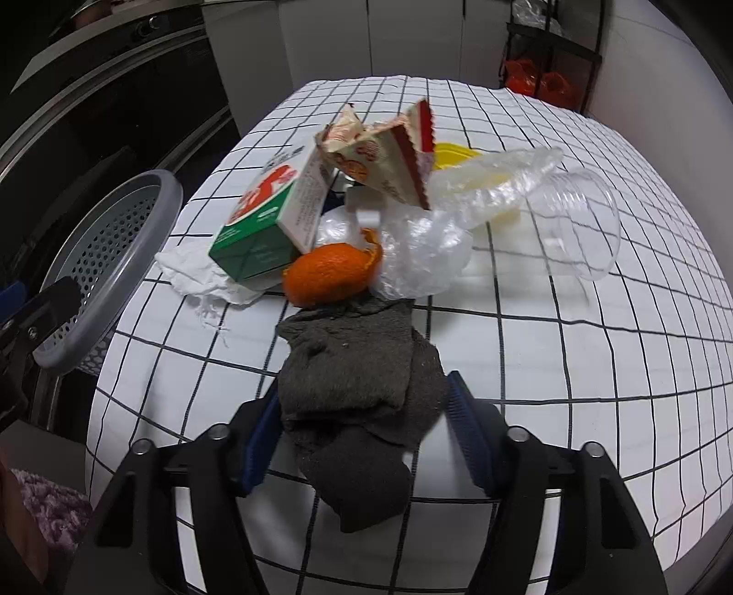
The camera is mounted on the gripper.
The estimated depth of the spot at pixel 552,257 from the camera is 16 cm.
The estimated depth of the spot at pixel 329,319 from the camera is 11 cm.
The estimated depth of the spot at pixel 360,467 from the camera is 9 cm.
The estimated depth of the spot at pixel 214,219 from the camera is 20 cm.
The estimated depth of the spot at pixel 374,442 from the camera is 10 cm.
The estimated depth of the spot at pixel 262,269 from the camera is 13 cm.
